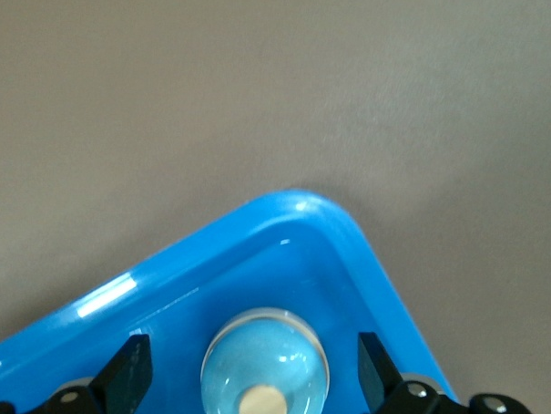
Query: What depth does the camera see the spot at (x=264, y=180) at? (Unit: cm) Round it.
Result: 19 cm, roughly.
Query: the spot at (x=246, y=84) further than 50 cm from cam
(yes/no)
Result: no
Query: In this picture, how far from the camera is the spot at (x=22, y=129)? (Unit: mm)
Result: The depth is 193 mm.
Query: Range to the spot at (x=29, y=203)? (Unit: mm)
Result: 190 mm, roughly.
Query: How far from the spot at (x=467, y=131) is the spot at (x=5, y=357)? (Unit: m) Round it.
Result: They're about 0.25 m apart.
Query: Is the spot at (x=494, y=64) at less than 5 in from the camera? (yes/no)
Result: no
